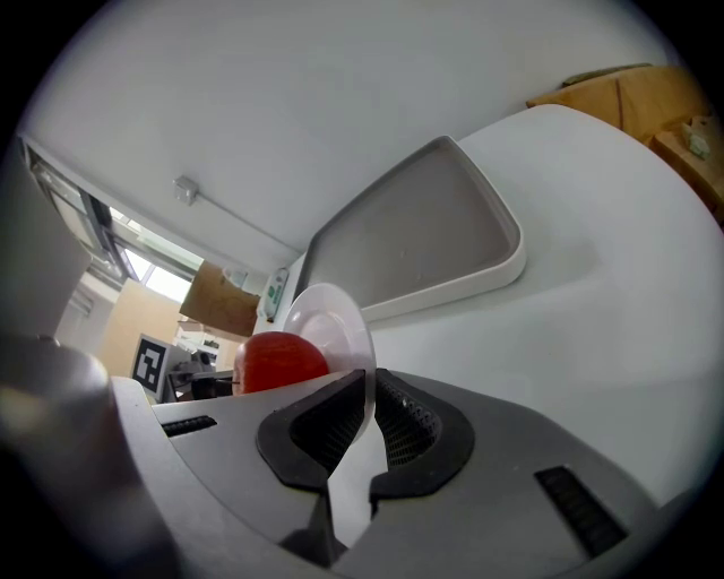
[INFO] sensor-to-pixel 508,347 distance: 105 mm
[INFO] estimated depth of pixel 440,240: 174 mm
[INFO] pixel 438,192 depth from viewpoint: 201 mm
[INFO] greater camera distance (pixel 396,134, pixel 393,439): pixel 396,134
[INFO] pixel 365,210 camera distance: 318 mm
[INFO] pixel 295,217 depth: 561 mm
